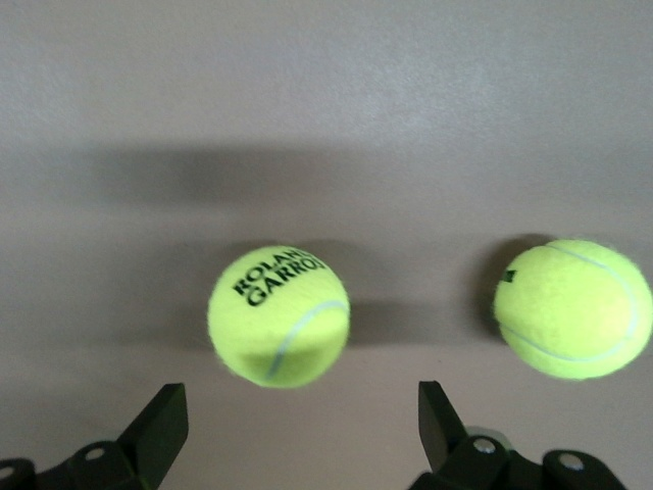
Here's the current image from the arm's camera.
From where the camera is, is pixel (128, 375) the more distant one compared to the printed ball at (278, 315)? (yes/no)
Yes
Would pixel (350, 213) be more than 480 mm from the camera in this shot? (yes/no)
No
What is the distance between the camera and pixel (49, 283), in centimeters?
22.1 cm
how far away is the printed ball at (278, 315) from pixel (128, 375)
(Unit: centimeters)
13.2 cm
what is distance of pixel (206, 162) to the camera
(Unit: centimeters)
20.4 cm
